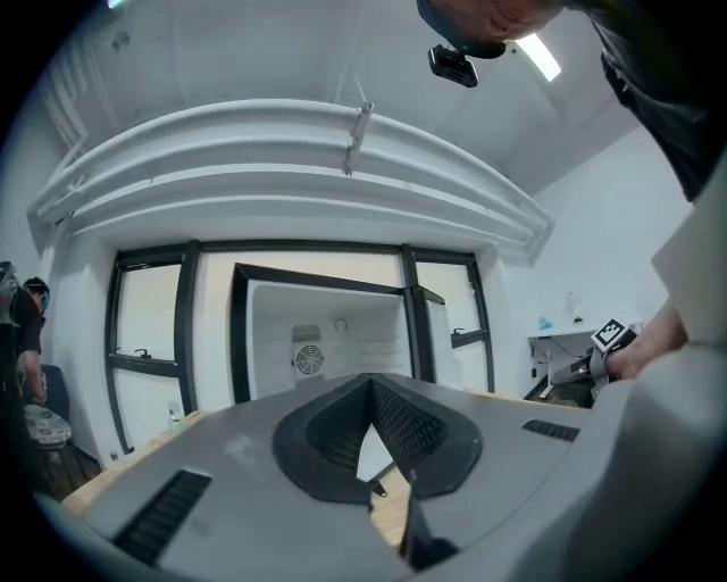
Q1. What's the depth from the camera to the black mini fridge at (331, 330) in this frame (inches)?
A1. I'd say 20.6in.

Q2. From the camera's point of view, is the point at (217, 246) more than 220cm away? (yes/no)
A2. No

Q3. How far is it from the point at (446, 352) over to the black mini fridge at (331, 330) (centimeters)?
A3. Around 46.6cm, point to point.

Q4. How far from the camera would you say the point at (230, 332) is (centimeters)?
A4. Looks like 17.9cm.

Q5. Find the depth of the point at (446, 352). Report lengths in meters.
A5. About 0.631m.

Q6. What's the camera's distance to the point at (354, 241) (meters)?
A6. 1.299m from the camera.

